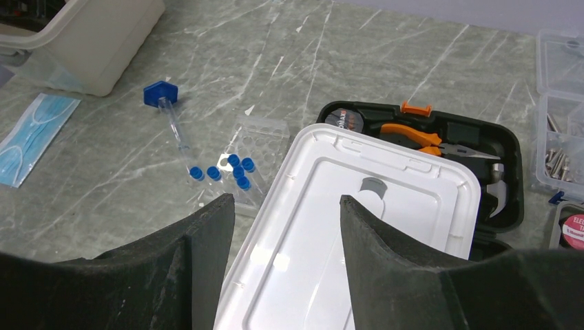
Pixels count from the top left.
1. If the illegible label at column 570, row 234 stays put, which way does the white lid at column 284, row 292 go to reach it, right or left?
right
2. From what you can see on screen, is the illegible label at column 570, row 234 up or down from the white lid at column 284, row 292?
up
